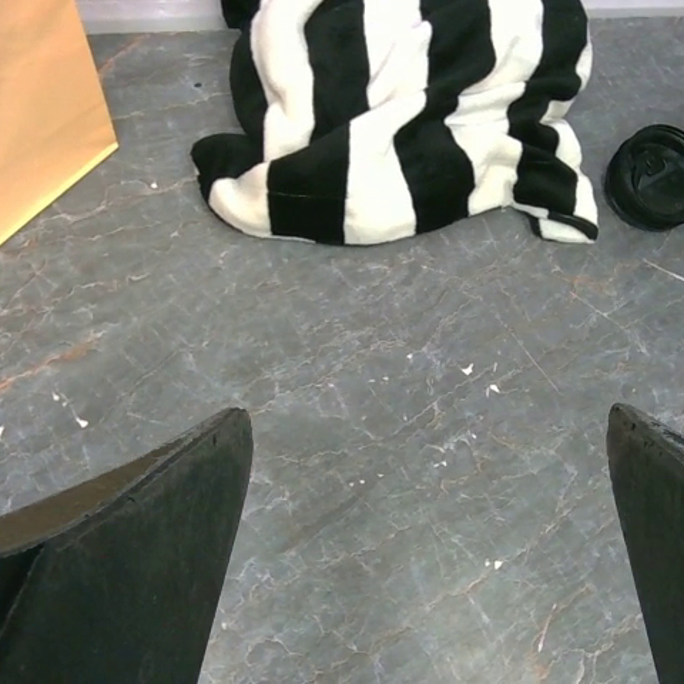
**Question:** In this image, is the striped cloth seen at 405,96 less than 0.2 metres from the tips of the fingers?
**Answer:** No

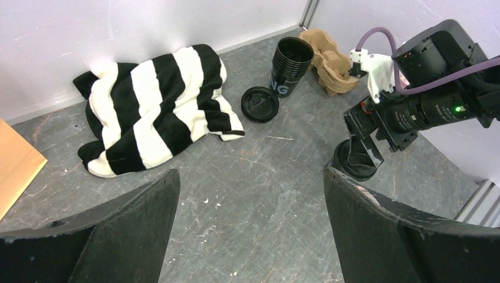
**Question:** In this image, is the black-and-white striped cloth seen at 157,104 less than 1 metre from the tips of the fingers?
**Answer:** Yes

